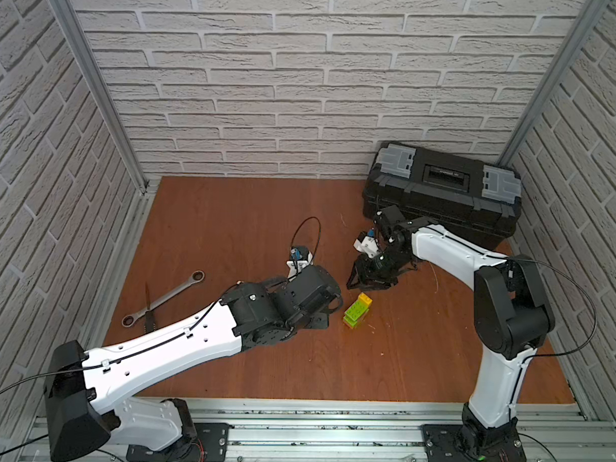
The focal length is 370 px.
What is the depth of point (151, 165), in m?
1.212
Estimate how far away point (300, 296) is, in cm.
52.9
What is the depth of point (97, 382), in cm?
40.7
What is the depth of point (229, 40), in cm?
90.2
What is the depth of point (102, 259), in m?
1.034
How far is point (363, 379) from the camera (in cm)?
84.5
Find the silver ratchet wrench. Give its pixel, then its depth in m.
(135, 315), 0.929 m
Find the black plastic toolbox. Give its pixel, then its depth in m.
(405, 184), 0.998 m
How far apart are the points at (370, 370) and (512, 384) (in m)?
0.335
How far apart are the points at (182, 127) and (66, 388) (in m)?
0.818
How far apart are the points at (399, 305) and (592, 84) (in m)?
0.686
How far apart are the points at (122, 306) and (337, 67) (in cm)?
83.9
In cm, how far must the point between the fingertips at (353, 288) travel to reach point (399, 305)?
14.1
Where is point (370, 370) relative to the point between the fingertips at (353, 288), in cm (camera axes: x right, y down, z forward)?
2.9, 17.9, -6.7
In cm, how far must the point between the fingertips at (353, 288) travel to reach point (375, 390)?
23.6
